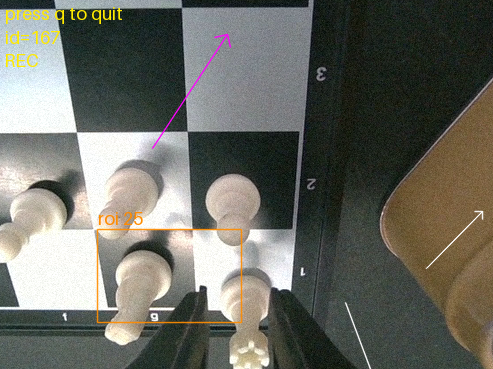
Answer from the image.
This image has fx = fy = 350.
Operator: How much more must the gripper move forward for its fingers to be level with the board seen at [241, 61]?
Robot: The approach-axis offset between the TCP and the board seen at [241, 61] is 1.0 inches.
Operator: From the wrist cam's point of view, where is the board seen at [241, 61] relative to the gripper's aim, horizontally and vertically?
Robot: The in-plane displacement between the gripper axis and the board seen at [241, 61] amounts to 0.0 inches right and 2.4 inches up.
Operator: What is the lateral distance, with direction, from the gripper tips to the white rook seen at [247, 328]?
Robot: The side offset from the fingertips to the white rook seen at [247, 328] works out to 0.1 inches right.
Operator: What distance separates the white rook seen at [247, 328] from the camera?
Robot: The picture puts the white rook seen at [247, 328] at a depth of 4.0 inches.
